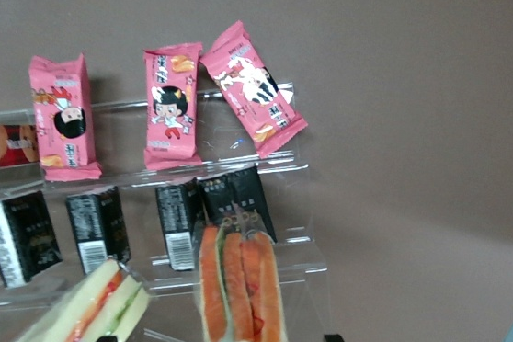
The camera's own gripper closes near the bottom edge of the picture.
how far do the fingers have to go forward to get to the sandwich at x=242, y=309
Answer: I'd say 46 millimetres.
